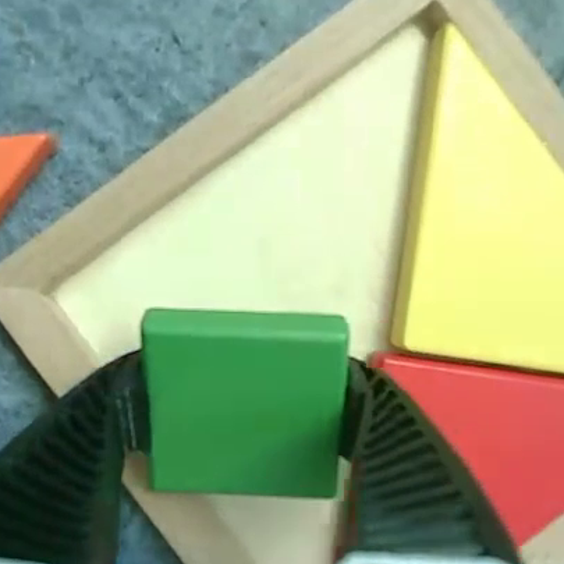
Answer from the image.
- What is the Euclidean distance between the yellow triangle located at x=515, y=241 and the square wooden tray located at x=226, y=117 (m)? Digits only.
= 0.065
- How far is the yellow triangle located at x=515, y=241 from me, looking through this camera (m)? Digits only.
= 0.130
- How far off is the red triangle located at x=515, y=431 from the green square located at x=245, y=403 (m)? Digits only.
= 0.059
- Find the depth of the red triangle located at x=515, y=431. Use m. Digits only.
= 0.129
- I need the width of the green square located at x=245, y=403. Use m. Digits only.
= 0.035
